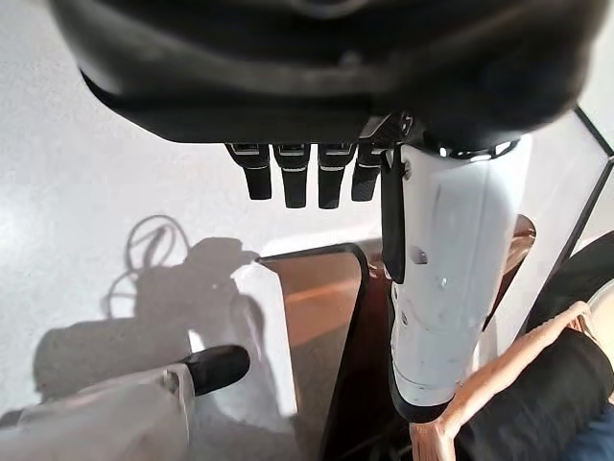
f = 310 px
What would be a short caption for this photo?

Robot hand above a pale surface

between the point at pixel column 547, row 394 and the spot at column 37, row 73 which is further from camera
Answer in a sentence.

In terms of distance to the camera, between the point at pixel column 547, row 394 and the spot at column 37, row 73 the larger belongs to the spot at column 37, row 73.

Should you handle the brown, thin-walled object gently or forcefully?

gently

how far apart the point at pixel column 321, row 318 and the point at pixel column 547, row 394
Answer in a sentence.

The 3D distance between the point at pixel column 321, row 318 and the point at pixel column 547, row 394 comes to 0.392 metres.

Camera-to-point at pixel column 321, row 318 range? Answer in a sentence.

The point at pixel column 321, row 318 has a depth from the camera of 0.606 metres.

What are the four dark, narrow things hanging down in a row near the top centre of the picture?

fingers

